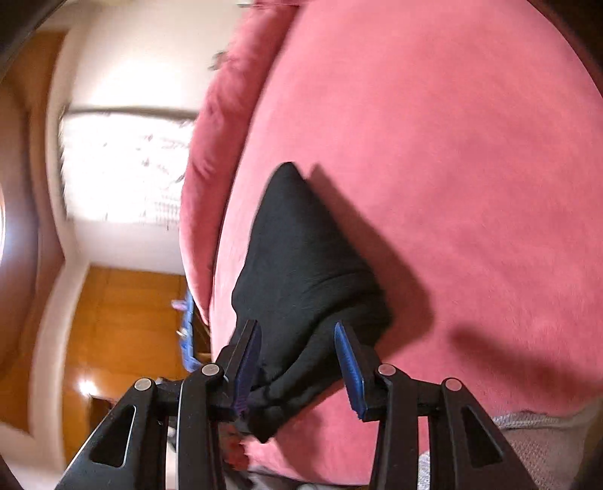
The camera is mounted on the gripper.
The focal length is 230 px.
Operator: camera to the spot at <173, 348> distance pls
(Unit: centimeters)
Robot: It's roughly 286.2 cm from the lens.
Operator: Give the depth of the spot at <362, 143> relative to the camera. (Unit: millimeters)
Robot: Depth: 199 mm.
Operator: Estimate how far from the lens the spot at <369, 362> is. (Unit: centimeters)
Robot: About 8.6 cm from the camera.
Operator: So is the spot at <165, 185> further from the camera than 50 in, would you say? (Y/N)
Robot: Y.
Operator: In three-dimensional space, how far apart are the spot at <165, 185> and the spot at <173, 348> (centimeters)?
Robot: Around 223.2 cm, point to point.
